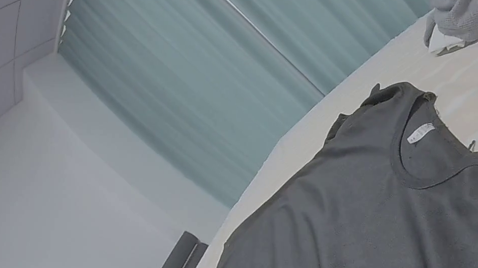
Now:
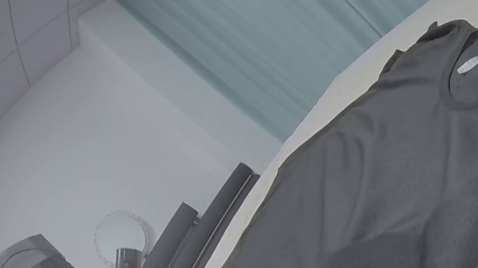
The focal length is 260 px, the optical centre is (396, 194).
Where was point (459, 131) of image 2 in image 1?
[422, 218]
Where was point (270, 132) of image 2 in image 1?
[215, 197]
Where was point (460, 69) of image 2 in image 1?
[410, 138]
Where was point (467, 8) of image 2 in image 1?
[407, 68]
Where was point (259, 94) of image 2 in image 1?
[202, 159]
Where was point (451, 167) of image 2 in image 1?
[420, 263]
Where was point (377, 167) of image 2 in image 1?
[333, 258]
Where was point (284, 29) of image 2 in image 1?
[226, 92]
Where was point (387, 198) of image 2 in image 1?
out of view
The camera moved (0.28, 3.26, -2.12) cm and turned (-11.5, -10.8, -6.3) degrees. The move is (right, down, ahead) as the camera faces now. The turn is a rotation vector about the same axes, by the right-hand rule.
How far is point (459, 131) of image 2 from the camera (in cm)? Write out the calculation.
Match in image 1: (422, 218)
Lens distortion: small
Without the rotation = (422, 218) rotated by (11.5, 10.8, 6.3) degrees = (473, 171)
Disparity in y = 171 - 131 = 40 px
Pixels from centre = 171 - 194 = -23 px
Depth = (focal length × move down - pixels from centre × move ahead) / disparity = (260 × 3.26 - (-23) × (-2.12)) / 40 = (847.6 - 48.76) / 40 = 798.84 / 40 = 20.0 cm
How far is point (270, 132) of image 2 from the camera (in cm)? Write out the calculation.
Match in image 1: (215, 197)
Lens distortion: too large to triangulate
Estimated depth ≈ 256.2 cm
